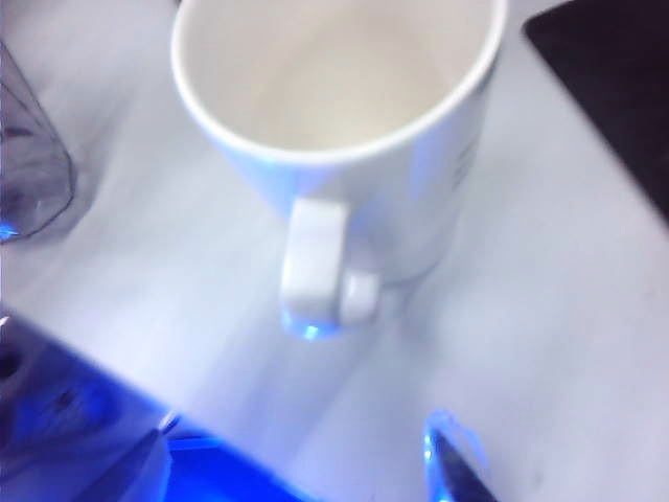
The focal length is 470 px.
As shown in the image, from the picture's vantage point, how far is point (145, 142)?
273 millimetres

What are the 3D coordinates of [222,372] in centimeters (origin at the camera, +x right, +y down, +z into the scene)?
(-5.3, 5.6, 21.5)

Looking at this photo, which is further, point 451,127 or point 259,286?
point 259,286

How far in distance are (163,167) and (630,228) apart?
232mm

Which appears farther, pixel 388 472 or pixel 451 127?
pixel 388 472

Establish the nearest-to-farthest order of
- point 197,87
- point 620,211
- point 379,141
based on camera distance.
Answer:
point 379,141 → point 197,87 → point 620,211

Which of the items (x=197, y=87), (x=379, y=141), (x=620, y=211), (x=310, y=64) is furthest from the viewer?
(x=620, y=211)

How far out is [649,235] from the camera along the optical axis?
0.20m

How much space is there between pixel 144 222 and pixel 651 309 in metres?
0.24

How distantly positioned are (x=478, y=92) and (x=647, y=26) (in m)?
0.19

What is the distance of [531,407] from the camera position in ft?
0.61

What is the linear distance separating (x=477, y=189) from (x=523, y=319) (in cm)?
6.3

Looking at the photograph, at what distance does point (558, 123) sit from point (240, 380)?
0.622 feet

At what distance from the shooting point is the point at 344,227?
0.12 metres

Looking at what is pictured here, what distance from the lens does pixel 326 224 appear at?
0.12 metres

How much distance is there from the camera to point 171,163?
10.37 inches

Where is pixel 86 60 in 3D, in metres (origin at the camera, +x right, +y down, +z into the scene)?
(-0.164, -0.122, 0.308)

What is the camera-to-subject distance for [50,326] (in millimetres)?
240

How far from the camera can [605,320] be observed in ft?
0.63

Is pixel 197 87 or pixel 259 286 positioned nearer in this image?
pixel 197 87

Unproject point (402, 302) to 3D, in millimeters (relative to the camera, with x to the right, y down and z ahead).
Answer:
(28, 24, 210)

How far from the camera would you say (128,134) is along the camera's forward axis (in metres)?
0.28

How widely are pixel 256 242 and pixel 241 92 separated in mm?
97
